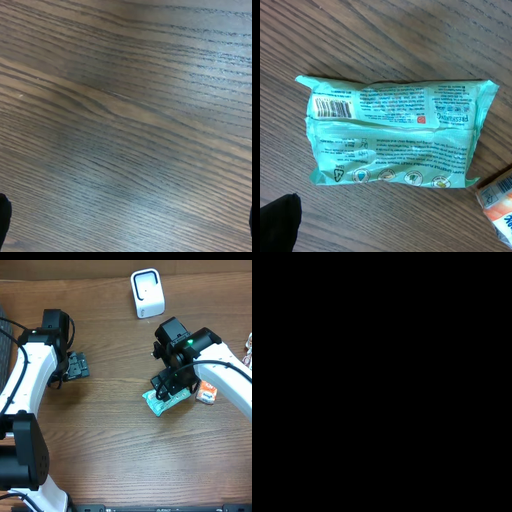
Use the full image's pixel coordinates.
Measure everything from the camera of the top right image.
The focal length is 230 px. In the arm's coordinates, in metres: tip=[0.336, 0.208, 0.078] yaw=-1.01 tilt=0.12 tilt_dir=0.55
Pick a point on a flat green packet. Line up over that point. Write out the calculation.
Flat green packet: at (394, 134)
Where the gripper would land: (414, 146)
Gap right in the image ~ -0.013 m
Gap up in the image ~ 0.008 m
Image right, in the arm's axes = (cos(yaw), sin(yaw)) = (cos(-1.01), sin(-1.01)) = (0.532, -0.847)
Image up, in the arm's axes = (-sin(yaw), cos(yaw)) = (0.847, 0.532)
Move = gap right * image right + gap up * image up = -0.013 * (0.532, -0.847) + 0.008 * (0.847, 0.532) = (0.000, 0.015) m
Goal = tip + move = (0.336, 0.208) + (0.000, 0.015) = (0.336, 0.223) m
Length of the move = sqrt(0.000**2 + 0.015**2) = 0.015 m
Already lined up (within 0.02 m)? 0.015 < 0.02, so yes
